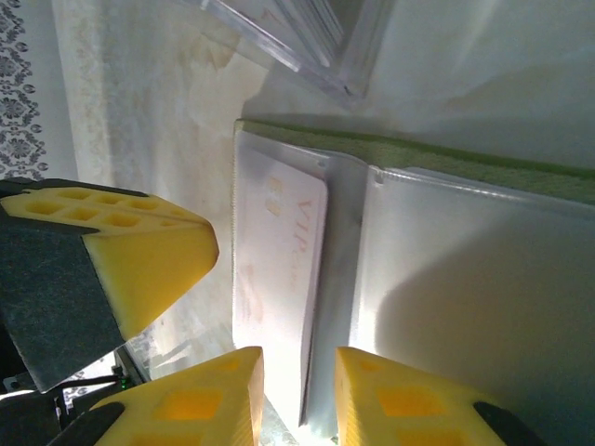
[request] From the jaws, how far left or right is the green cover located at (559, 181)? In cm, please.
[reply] Right: 4.6cm.
